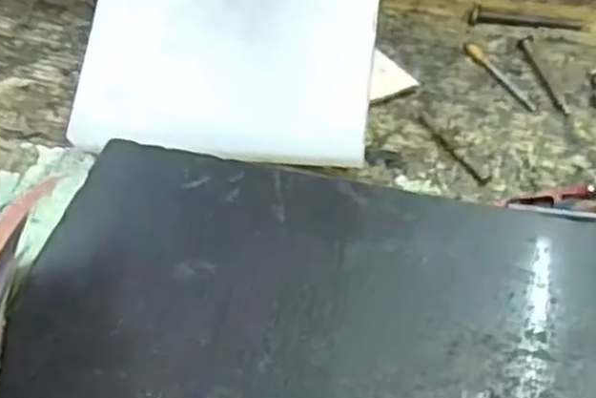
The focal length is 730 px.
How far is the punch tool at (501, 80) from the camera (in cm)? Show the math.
Edge pixels: (464, 44), (536, 110)
Real size parallel to the image plane: about 7.2 cm
Size in the image = sqrt((536 - 464)^2 + (110 - 44)^2) = 98 px
Depth = focal length * real size / size in the image = 730 * 7.2 / 98 = 53.6 cm
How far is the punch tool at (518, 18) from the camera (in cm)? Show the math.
Edge pixels: (468, 16), (581, 22)
Real size parallel to the image plane: about 8.9 cm
Size in the image = sqrt((581 - 468)^2 + (22 - 16)^2) = 113 px
Depth = focal length * real size / size in the image = 730 * 8.9 / 113 = 57.5 cm
